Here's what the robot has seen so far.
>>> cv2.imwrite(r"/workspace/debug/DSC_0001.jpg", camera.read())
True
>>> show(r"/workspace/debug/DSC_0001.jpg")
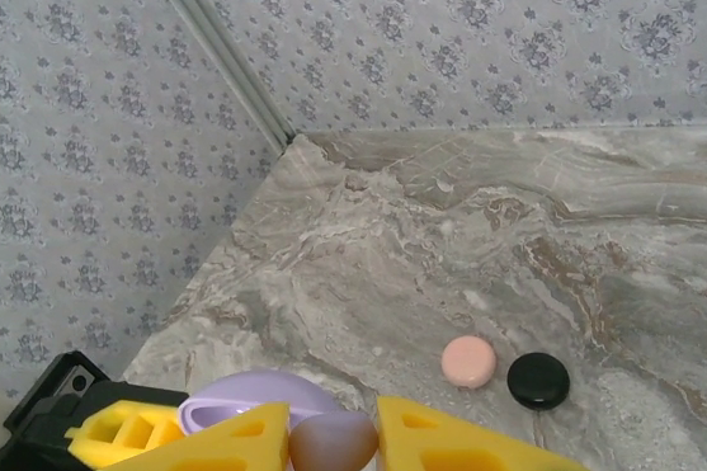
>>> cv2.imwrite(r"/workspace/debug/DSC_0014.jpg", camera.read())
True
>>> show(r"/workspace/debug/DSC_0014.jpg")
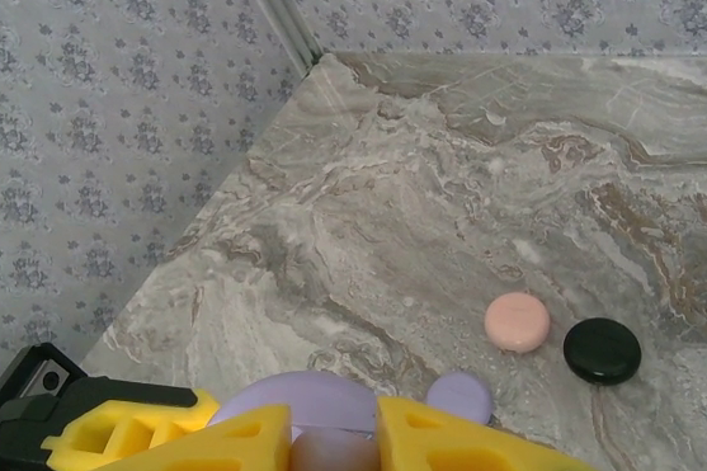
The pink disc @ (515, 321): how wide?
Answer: Probably around 0.049 meters.
